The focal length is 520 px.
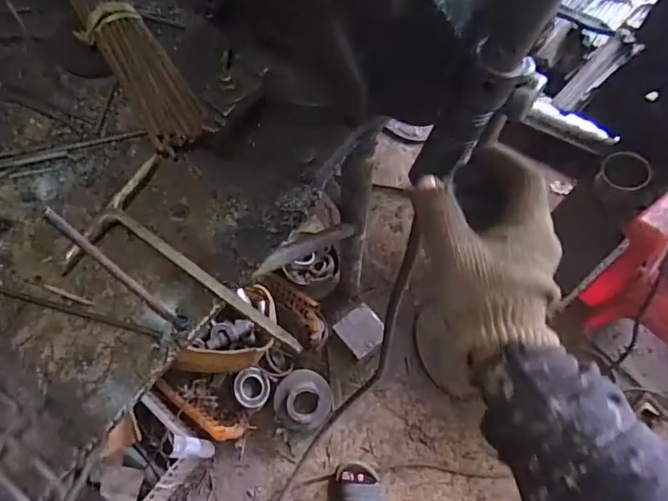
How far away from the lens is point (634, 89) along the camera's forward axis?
115.7 cm

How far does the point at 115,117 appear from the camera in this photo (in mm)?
508

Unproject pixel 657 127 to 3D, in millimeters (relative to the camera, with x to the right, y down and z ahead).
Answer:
(675, -258, 1141)

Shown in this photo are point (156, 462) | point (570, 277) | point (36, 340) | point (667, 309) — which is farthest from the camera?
point (570, 277)

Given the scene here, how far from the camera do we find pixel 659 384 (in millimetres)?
1287

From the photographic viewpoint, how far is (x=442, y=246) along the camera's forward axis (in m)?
0.341

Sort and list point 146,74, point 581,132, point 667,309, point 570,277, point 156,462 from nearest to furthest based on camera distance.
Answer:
point 146,74 → point 156,462 → point 667,309 → point 570,277 → point 581,132

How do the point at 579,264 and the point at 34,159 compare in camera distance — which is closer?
the point at 34,159

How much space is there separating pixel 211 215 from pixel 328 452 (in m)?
0.906

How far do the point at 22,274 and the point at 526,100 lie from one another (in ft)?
1.417

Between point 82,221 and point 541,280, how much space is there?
384 millimetres

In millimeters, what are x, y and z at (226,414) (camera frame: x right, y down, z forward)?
(-249, 377, 1186)

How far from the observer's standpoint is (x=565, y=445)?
30.5cm

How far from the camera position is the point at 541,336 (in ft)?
1.131

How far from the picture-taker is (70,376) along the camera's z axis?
0.407 m

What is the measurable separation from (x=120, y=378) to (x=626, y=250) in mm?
1094

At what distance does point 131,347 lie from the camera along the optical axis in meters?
0.417

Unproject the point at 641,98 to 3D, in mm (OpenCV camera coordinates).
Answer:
(648, -323, 1152)

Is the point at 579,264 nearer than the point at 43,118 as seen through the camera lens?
No

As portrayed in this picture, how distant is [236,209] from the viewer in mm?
462

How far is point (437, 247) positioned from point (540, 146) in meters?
1.466

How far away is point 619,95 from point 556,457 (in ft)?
3.643

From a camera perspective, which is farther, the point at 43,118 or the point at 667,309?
the point at 667,309
